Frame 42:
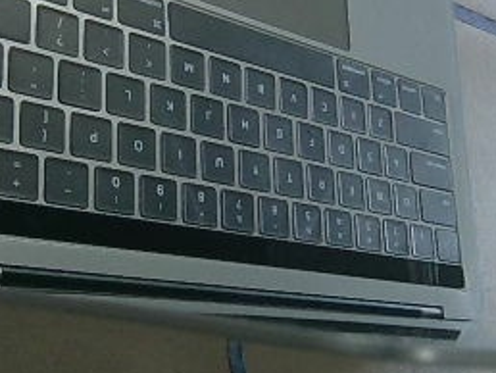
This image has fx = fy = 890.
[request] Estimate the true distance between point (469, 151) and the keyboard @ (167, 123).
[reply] Taking depth into account, point (469, 151) and the keyboard @ (167, 123) are 0.210 meters apart.
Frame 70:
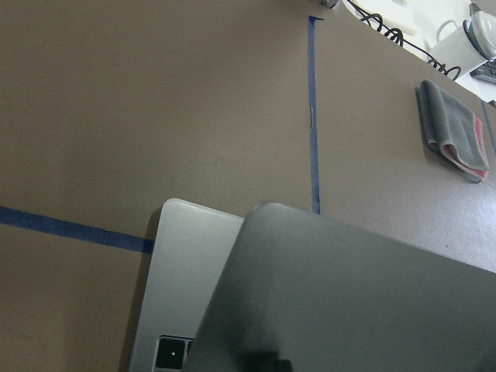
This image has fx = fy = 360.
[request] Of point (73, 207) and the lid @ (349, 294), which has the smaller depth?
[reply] Of the lid @ (349, 294) and point (73, 207), the one nearer the lens is the lid @ (349, 294).
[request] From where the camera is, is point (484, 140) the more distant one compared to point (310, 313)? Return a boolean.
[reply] True
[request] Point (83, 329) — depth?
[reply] In this image, the depth of point (83, 329) is roughly 0.214 meters.
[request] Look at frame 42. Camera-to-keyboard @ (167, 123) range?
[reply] From the lens, the keyboard @ (167, 123) is about 0.346 meters away.
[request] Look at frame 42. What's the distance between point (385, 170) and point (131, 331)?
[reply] The 3D distance between point (385, 170) and point (131, 331) comes to 0.161 meters.
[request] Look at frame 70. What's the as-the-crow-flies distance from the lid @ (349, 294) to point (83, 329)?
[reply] The 3D distance between the lid @ (349, 294) and point (83, 329) comes to 0.157 meters.
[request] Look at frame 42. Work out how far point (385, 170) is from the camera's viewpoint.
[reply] From the lens, point (385, 170) is about 0.426 meters away.
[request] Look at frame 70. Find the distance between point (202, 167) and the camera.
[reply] Looking through the camera, point (202, 167) is about 0.299 meters away.
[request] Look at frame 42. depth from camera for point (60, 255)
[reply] The range from the camera to point (60, 255) is 0.303 meters.
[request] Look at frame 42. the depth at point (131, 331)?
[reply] Looking through the camera, point (131, 331) is about 0.323 meters away.
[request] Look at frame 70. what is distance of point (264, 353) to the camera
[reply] The distance between the lens and point (264, 353) is 0.146 meters.
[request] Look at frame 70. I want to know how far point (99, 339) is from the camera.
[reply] The depth of point (99, 339) is 0.216 meters.
